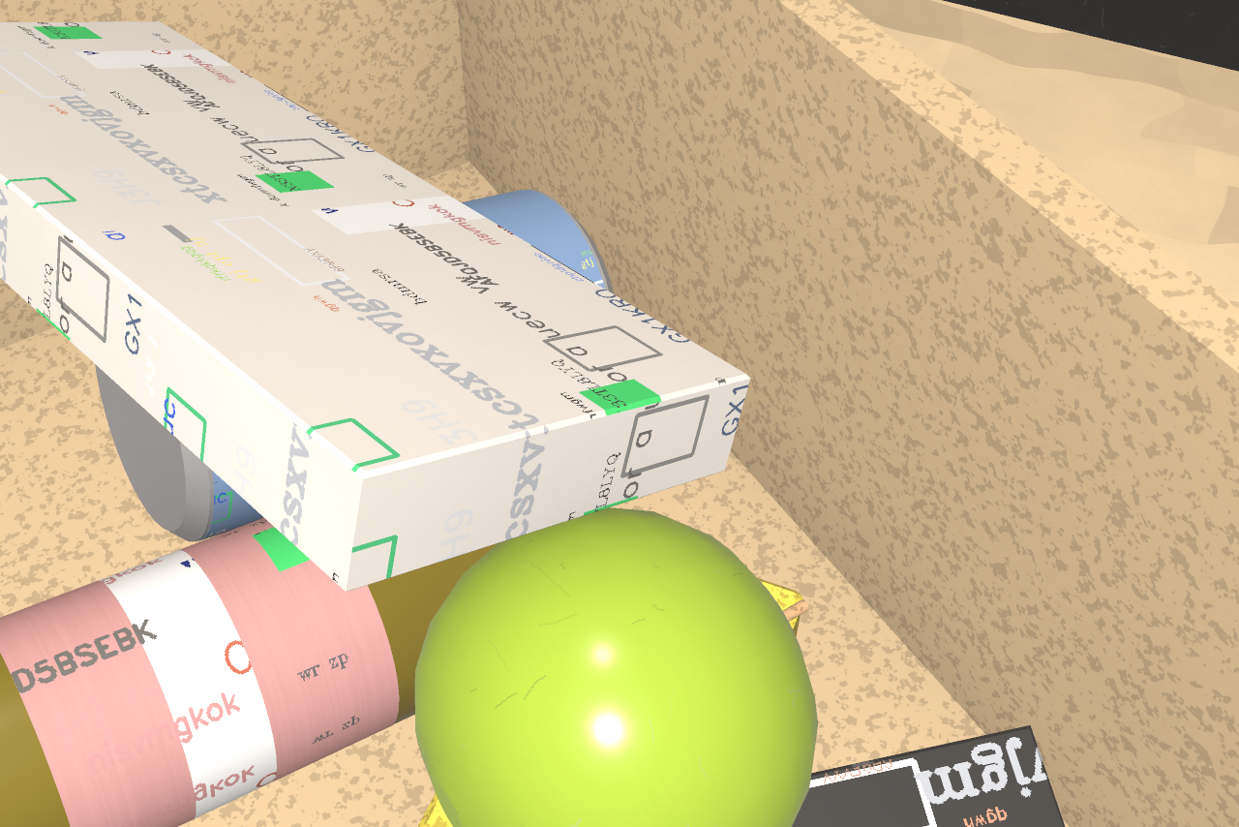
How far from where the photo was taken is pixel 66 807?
0.301m

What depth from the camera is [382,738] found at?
408 mm

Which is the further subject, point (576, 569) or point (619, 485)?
point (619, 485)

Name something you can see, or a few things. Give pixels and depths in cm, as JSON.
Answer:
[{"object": "box", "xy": [328, 312], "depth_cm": 27.5}]

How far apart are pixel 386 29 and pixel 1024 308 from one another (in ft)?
0.886

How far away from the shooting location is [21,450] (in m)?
0.472

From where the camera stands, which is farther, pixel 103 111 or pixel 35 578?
pixel 35 578

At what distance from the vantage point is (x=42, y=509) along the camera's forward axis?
0.457 meters

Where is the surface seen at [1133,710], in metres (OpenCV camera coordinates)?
(0.120, 0.069, 0.347)

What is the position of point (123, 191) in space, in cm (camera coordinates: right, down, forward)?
(-10.2, -4.6, 30.6)

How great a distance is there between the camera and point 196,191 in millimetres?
314

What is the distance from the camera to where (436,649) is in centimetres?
26.5

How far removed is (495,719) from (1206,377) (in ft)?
0.487

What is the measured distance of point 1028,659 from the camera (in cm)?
37.7

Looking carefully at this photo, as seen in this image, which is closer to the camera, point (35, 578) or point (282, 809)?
point (282, 809)

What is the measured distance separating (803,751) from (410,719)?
17.7 centimetres

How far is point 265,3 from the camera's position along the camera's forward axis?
0.470 meters

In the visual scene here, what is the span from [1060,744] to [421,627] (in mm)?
168
